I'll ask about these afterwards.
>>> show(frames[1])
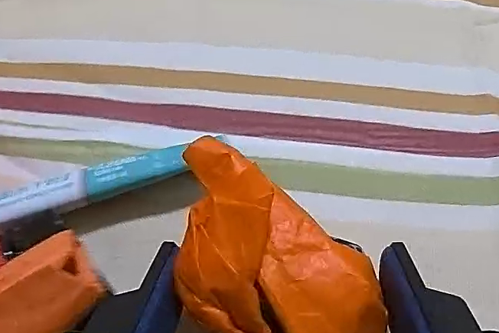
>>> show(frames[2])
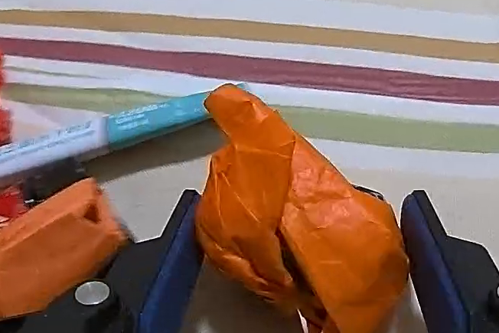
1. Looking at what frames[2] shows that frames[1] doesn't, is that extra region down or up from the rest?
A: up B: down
B
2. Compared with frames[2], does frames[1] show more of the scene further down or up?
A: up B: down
A
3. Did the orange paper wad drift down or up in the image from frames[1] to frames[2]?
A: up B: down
A
